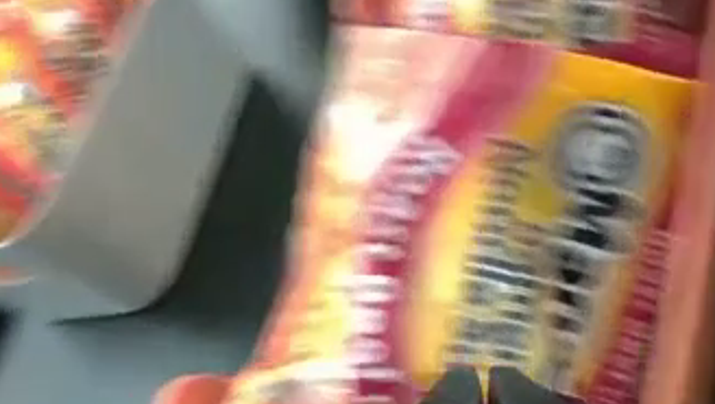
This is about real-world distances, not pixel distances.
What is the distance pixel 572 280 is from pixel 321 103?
260mm

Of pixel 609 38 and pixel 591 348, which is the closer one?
pixel 591 348

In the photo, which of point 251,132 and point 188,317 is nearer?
point 188,317

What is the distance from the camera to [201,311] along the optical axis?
35.4cm

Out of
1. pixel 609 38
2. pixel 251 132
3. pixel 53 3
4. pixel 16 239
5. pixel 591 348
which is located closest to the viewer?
pixel 591 348

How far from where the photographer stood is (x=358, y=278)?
17.2cm

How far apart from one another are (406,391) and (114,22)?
295mm

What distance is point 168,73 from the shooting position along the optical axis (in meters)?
0.395

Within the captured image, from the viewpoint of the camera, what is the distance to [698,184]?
15.0cm

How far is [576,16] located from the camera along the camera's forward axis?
0.180 metres

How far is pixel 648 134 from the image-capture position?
6.15 inches

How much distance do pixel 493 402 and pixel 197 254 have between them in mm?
312

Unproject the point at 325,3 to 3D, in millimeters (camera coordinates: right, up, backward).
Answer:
(-18, 122, -456)

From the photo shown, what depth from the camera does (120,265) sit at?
35.7 cm

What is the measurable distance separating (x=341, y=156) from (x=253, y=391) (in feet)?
0.223

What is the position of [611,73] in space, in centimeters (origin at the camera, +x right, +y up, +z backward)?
(5.8, 2.9, -16.1)

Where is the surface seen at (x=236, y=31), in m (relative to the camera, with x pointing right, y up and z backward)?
(-0.081, 0.114, -0.504)

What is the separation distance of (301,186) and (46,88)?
12.7 centimetres

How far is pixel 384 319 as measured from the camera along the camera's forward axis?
16.5 cm

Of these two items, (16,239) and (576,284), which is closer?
(576,284)

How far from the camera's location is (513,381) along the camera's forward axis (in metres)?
0.095

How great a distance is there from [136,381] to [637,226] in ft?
0.905

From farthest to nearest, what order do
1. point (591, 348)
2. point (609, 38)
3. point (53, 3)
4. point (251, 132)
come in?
1. point (251, 132)
2. point (53, 3)
3. point (609, 38)
4. point (591, 348)
